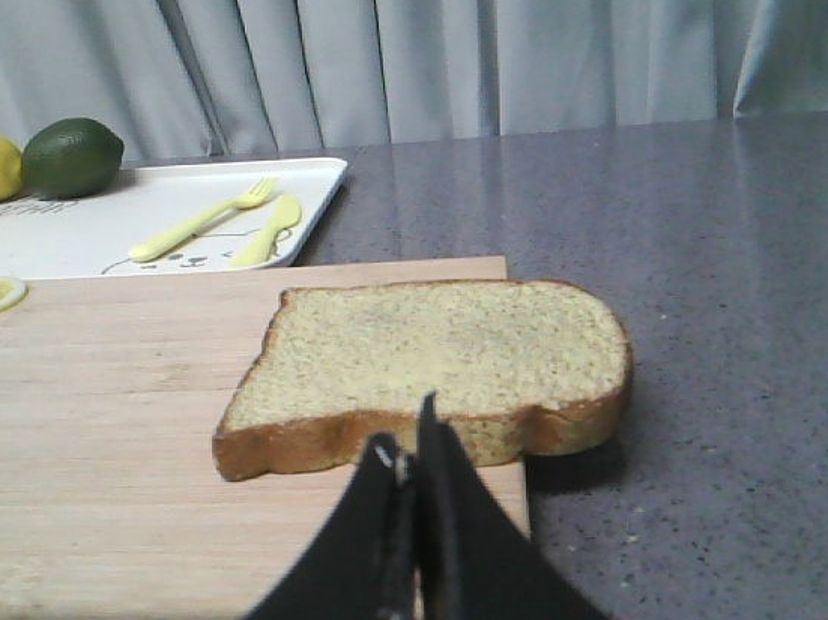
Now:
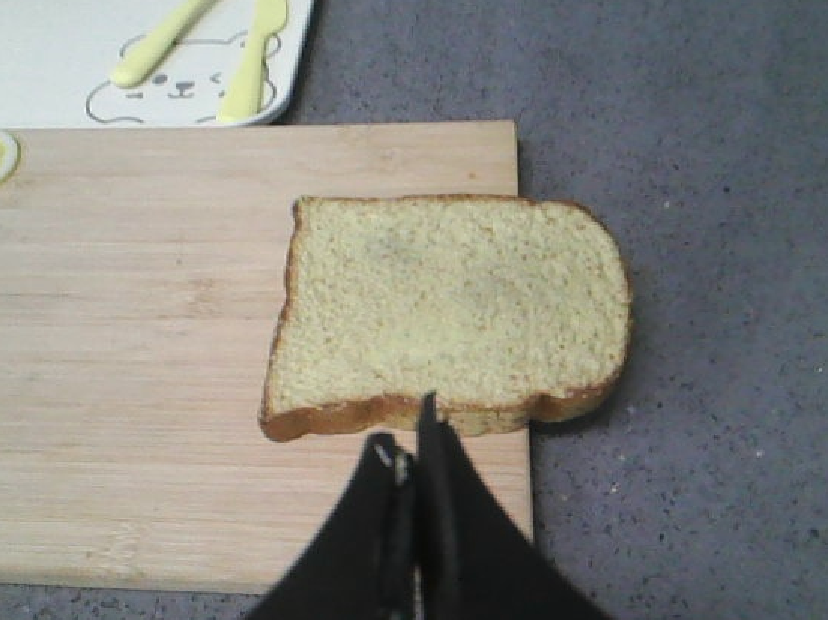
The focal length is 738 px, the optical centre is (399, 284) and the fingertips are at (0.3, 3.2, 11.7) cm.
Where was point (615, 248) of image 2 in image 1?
[606, 308]
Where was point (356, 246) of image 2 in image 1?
[340, 316]
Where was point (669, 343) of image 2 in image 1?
[681, 414]
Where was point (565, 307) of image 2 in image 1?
[556, 346]
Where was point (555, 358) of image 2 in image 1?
[547, 380]
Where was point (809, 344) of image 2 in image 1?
out of view
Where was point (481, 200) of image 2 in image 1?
[469, 282]
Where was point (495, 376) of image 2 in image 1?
[480, 394]
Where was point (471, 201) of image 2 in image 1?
[458, 284]
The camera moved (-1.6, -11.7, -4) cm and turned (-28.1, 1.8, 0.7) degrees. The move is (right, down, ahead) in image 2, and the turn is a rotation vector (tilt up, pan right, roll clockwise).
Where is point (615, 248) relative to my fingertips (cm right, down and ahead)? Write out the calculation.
Match in image 1: (606, 308)
Lens distortion: small
Corrected for the turn = (606, 308) rotated by (28.1, -1.8, -0.7) degrees = (601, -81)
Shift in y = -81 - 248 = -329 px
Pixels from centre = -81 - 284 = -365 px
Depth = (focal length * move down - pixels from centre * move ahead) / shift = (738 * (-11.7) - (-365) * (-4)) / (-329) = (-8634.6 - 1460) / (-329) = -10094.6 / (-329) = 30.7 cm
Right of the camera = (x - centre x) * depth / focal length = (615 - 399) * 30.7 / 738 = 9.0 cm
Down from the camera = (y - centre y) * depth / focal length = (248 - 284) * 30.7 / 738 = -1.5 cm
Offset = (right, down, depth) - fingertips = (9.0, -1.5, 30.7) - (0.3, 3.2, 11.7) = (8.7, -4.7, 19.0) cm
Would the fingertips close on that exact spot? no
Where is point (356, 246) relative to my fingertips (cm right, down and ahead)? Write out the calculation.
Match in image 1: (340, 316)
Lens distortion: small
Corrected for the turn = (340, 316) rotated by (28.1, -1.8, -0.7) degrees = (306, -69)
Shift in y = -69 - 246 = -315 px
Pixels from centre = -69 - 284 = -353 px
Depth = (focal length * move down - pixels from centre * move ahead) / shift = (738 * (-11.7) - (-353) * (-4)) / (-315) = (-8634.6 - 1412) / (-315) = -10046.6 / (-315) = 31.9 cm
Right of the camera = (x - centre x) * depth / focal length = (356 - 399) * 31.9 / 738 = -1.9 cm
Down from the camera = (y - centre y) * depth / focal length = (246 - 284) * 31.9 / 738 = -1.6 cm
Offset = (right, down, depth) - fingertips = (-1.9, -1.6, 31.9) - (0.3, 3.2, 11.7) = (-2.2, -4.8, 20.2) cm
Would the fingertips close on that exact spot? no
